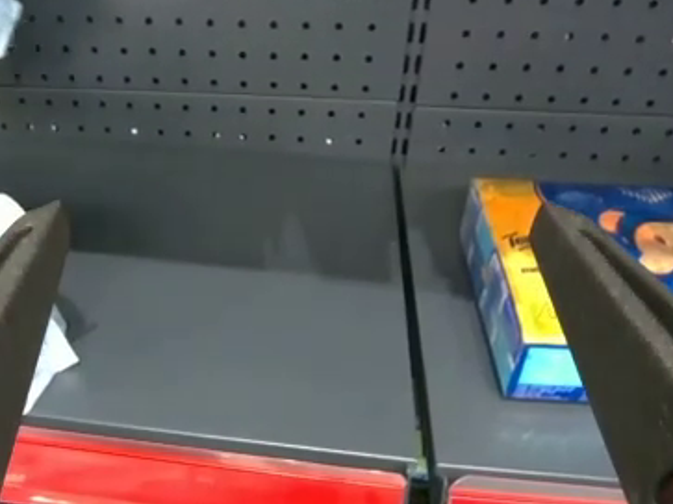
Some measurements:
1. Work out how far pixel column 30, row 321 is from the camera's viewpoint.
Approximately 9.9cm.
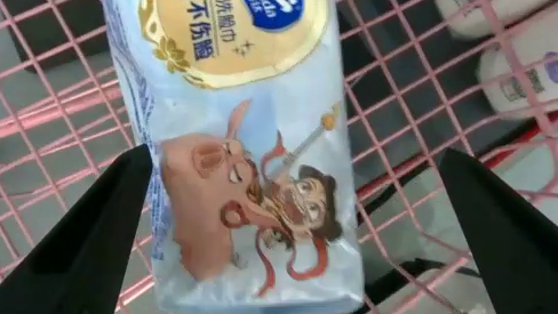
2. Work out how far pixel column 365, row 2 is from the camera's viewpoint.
Approximately 35.5cm.
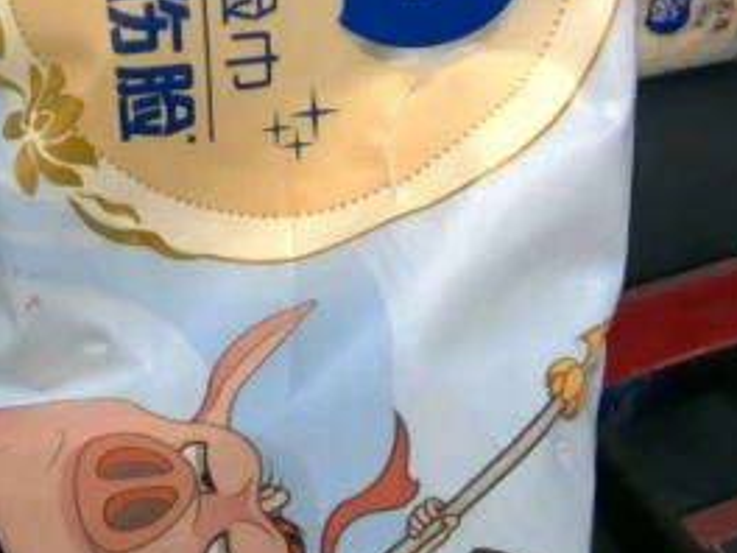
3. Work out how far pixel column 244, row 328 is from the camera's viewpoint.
Approximately 8.7cm.
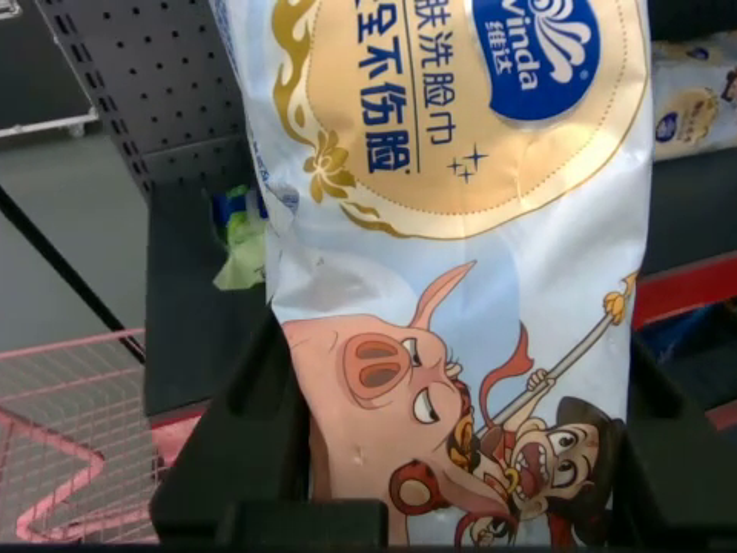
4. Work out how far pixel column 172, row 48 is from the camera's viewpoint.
Approximately 49.5cm.
